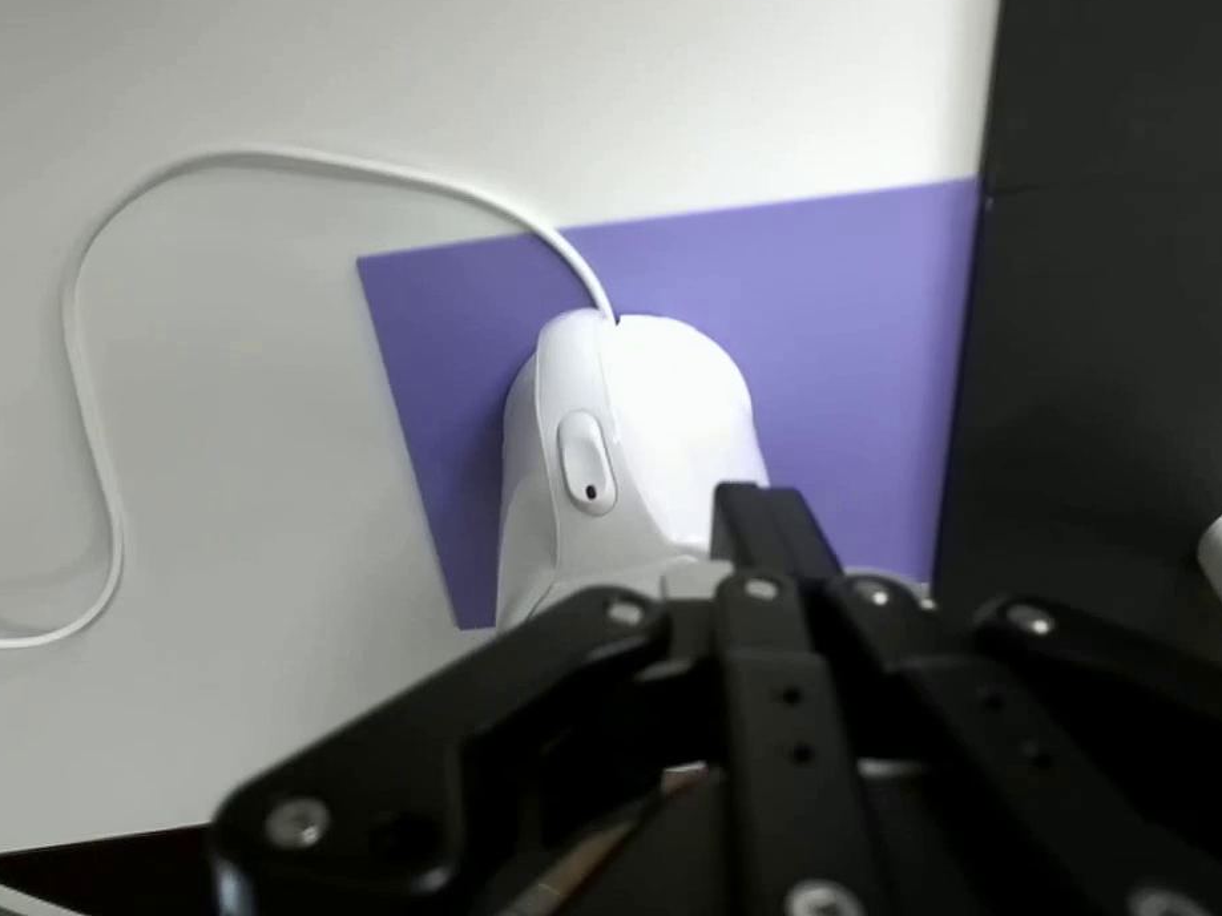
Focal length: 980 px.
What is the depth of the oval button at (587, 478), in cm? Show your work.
Physical size ≈ 3.8 cm
Edges: (571, 414), (597, 515)
Apparent size = √((597 − 571)² + (515 − 414)²) = 104 px
Distance = focal length × physical size / apparent size = 980 × 3.8 / 104 = 35.8 cm
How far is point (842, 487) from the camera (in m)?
0.56
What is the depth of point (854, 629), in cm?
11.9
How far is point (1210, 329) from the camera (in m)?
0.50
